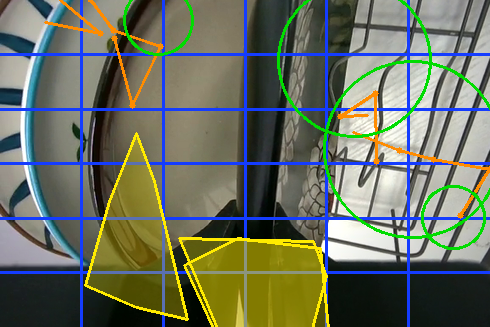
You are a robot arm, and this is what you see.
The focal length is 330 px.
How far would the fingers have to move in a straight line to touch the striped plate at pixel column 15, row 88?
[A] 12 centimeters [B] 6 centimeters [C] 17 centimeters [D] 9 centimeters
A
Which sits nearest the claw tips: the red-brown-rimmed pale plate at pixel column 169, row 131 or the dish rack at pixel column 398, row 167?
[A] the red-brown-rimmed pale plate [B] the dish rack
A
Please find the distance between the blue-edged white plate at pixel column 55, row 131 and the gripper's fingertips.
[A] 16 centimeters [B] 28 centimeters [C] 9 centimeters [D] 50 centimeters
C
